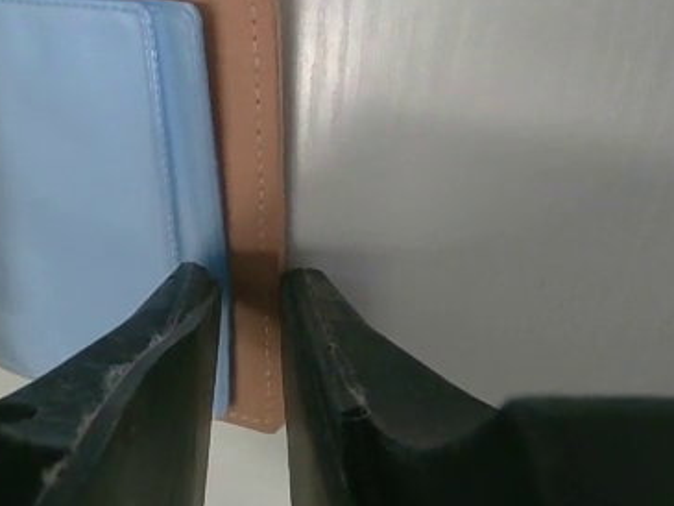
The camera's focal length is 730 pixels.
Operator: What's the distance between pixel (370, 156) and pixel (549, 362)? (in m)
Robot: About 0.054 metres
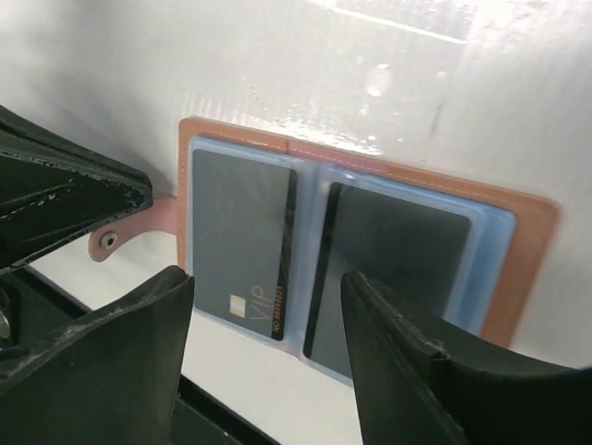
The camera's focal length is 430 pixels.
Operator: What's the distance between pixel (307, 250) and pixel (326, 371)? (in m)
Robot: About 0.060 metres
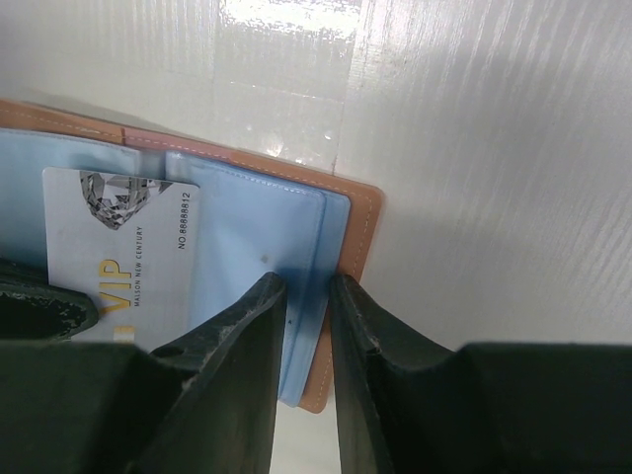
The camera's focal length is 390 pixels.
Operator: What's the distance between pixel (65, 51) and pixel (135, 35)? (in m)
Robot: About 0.033 metres
